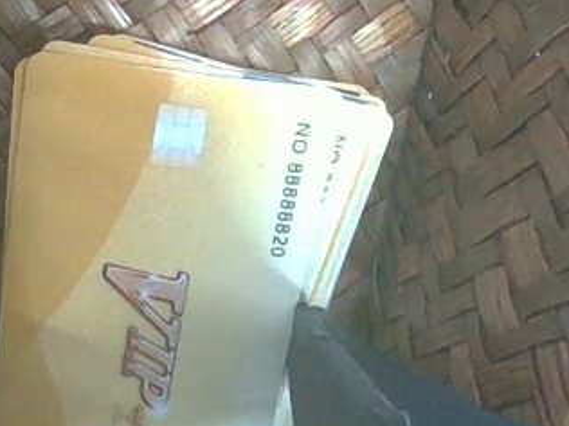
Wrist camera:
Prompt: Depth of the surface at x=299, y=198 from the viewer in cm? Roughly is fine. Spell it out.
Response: fourteen centimetres

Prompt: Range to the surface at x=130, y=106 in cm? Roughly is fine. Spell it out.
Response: thirteen centimetres

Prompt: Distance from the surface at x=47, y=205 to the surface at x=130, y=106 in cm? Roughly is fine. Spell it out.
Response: two centimetres

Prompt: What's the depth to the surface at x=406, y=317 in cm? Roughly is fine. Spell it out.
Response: sixteen centimetres

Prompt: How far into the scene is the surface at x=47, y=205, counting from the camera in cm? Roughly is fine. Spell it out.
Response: thirteen centimetres

